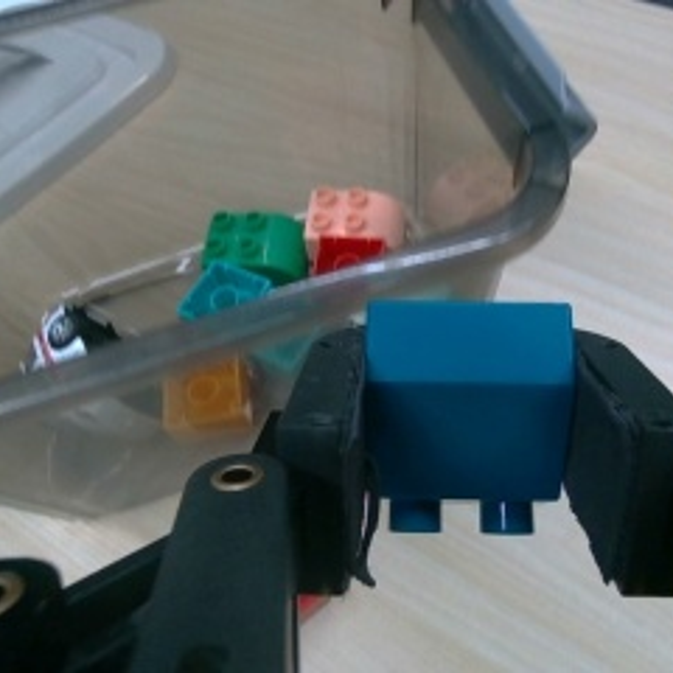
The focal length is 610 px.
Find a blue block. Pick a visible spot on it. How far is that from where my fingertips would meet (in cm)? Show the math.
Where the fingertips would meet: at (458, 383), depth ≈ 11.2 cm
Blue block: at (466, 396), depth ≈ 9.5 cm
Forward = object depth − fingertip depth = 9.5 − 11.2 = -1.7 cm
Right of the fingertips ≈ 0.0 cm
Down from the fingertips ≈ 0.1 cm
Total distance = √(forward² + right² + down²) = √((-1.7)² + 0.0² + 0.1²) = 1.7 cm
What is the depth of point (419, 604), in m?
0.23
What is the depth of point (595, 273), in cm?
30.4
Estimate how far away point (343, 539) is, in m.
0.08
